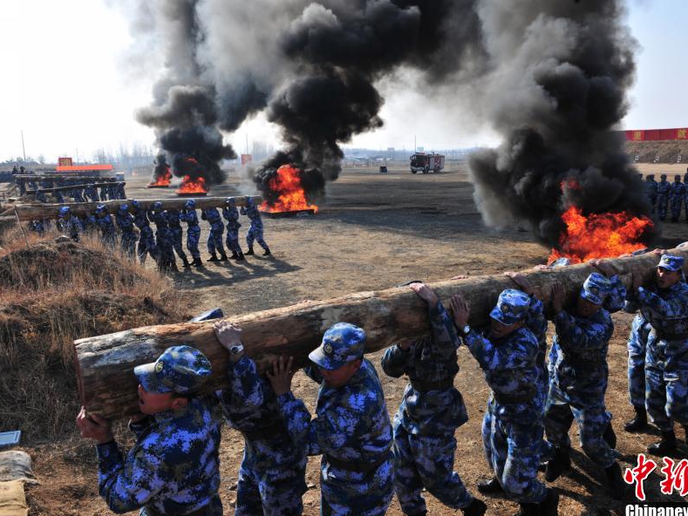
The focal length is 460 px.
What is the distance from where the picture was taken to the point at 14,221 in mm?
18033

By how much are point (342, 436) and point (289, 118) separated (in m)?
27.7

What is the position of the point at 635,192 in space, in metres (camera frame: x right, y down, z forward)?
(8.29, -1.87, 12.58)

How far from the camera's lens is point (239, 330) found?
3147 millimetres

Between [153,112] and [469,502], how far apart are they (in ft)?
156

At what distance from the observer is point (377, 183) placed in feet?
167

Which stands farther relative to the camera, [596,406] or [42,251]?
[42,251]

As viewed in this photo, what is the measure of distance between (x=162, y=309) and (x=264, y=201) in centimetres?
2047

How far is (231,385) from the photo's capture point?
3000 millimetres

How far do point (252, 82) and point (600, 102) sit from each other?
28.4 m

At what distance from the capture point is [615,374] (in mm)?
6505

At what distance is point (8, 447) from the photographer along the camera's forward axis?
5076 millimetres

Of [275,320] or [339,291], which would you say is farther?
[339,291]

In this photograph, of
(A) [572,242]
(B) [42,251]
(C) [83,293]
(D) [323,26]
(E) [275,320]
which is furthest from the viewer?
(D) [323,26]

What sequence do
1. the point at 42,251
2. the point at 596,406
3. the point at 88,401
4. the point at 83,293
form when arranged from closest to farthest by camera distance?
the point at 88,401 → the point at 596,406 → the point at 83,293 → the point at 42,251

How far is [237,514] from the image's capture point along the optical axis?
3.53 m

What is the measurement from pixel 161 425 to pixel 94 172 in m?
56.4

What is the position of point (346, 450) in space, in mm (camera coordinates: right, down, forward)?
(20, 1281, 3029)

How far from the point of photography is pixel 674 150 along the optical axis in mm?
60462

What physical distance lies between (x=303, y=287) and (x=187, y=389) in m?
8.68

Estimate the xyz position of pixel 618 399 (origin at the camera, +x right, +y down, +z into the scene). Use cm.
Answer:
(364, 188, 586)

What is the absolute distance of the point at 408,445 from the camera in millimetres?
3868

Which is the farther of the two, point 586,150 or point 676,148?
point 676,148
